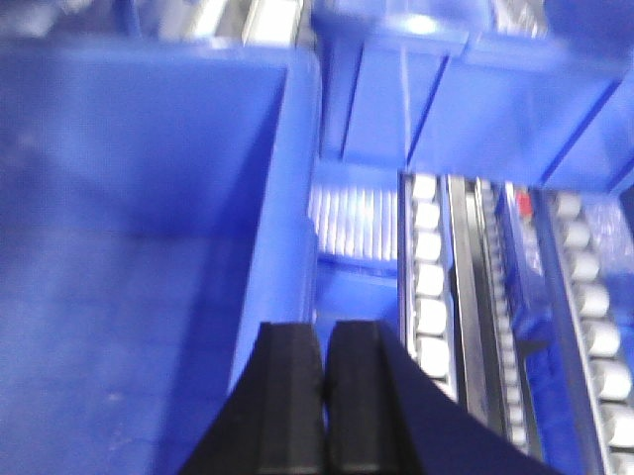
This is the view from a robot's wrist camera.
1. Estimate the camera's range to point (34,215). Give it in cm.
36.9 cm
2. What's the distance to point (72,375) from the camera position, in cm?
32.0 cm
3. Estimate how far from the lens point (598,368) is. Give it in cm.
39.7 cm
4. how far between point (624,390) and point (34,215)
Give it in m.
0.475 m
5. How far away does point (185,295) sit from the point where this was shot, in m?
0.352 m
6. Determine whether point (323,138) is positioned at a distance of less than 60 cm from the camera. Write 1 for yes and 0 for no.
1
